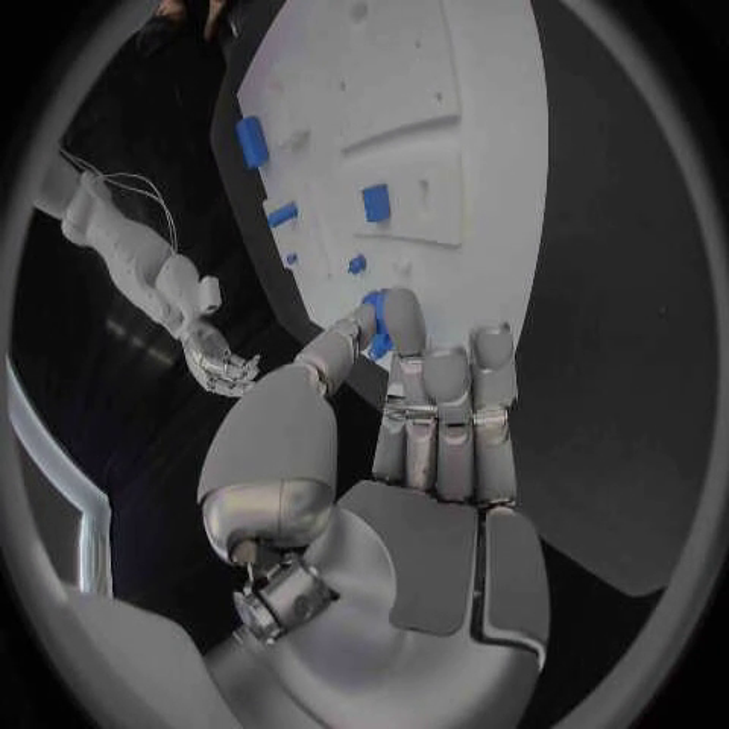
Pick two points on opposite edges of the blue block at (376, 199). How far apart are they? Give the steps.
Actual size ≈ 2.2 cm
Opposite edges: (374, 185), (380, 221)
Apparent size = √((380 − 374)² + (221 − 185)²) = 36 px
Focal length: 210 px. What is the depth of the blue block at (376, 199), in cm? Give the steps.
Distance = focal length × actual size ÷ apparent size = 210 × 2.2 ÷ 36 = 12.8 cm
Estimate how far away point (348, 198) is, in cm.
16.8
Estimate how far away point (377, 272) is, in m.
0.21
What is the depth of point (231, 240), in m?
0.80
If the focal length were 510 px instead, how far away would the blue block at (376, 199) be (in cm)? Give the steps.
Distance = focal length × actual size ÷ apparent size = 510 × 2.2 ÷ 36 = 31.2 cm
